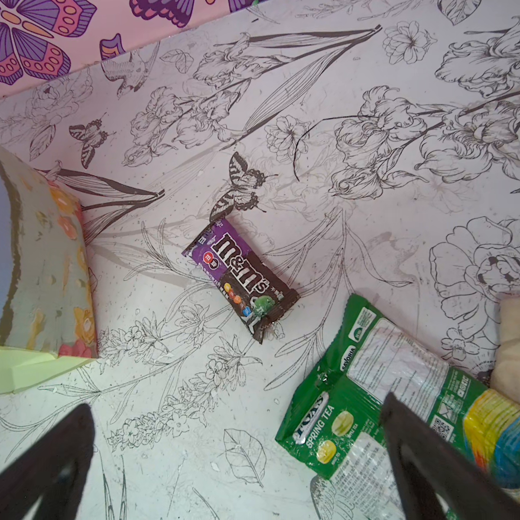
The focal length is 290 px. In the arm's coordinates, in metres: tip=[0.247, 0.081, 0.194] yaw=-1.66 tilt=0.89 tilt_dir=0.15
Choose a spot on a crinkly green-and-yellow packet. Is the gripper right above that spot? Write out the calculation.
Crinkly green-and-yellow packet: at (372, 362)
Spot straight below the gripper: (295, 400)
Offset right in the image ≈ 0.063 m
Offset up in the image ≈ 0.027 m
Image right, in the arm's axes = (cos(yaw), sin(yaw)) = (cos(-1.66), sin(-1.66)) = (-0.089, -0.996)
Image up, in the arm's axes = (-sin(yaw), cos(yaw)) = (0.996, -0.089)
Move = offset right × image right + offset up × image up = 0.063 × (-0.089, -0.996) + 0.027 × (0.996, -0.089) = (0.021, -0.065) m
Target = tip + move = (0.247, 0.081) + (0.021, -0.065) = (0.268, 0.016) m
Length of the move = √(0.021² + (-0.065)²) = 0.068 m
Lined up (within 0.02 m)? 0.068 ≥ 0.02, so no
